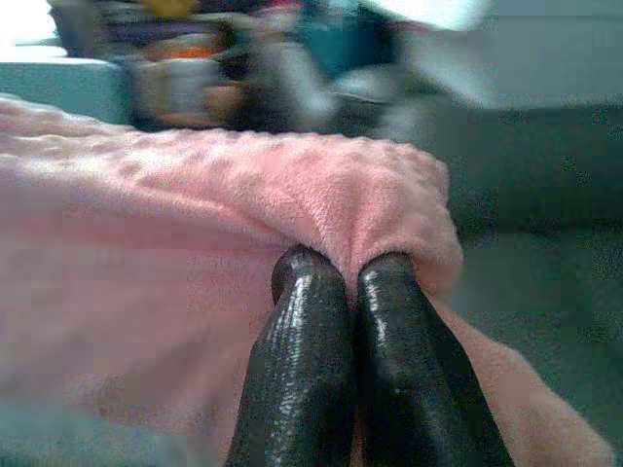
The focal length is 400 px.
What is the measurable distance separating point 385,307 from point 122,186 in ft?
0.275

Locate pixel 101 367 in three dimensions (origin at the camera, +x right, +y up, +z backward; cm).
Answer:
(-5.2, -3.4, -9.7)

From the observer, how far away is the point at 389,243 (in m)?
0.084

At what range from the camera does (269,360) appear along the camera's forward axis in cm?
6.1

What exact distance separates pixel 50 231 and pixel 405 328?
105 millimetres

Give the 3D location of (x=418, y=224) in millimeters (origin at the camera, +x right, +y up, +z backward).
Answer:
(25, 1, -92)

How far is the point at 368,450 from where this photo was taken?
6.2 centimetres

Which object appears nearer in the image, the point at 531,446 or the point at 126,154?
the point at 531,446

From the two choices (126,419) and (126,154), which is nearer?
(126,419)

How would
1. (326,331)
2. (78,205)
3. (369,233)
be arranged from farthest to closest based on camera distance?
1. (78,205)
2. (369,233)
3. (326,331)

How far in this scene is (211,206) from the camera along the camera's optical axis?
0.106 m

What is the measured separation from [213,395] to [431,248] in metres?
0.061

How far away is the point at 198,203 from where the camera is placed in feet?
0.351

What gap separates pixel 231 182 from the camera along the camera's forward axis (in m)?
0.106

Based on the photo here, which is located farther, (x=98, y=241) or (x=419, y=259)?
(x=98, y=241)

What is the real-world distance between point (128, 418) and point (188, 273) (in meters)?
0.037

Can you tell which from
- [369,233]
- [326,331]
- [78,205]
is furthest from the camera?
[78,205]

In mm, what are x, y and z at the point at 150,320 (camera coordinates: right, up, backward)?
(-42, -24, -104)

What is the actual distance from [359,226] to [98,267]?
76mm

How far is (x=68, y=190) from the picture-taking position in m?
0.113

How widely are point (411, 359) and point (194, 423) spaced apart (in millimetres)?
57

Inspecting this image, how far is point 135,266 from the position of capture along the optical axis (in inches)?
4.39

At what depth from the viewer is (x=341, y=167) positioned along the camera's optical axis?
100mm
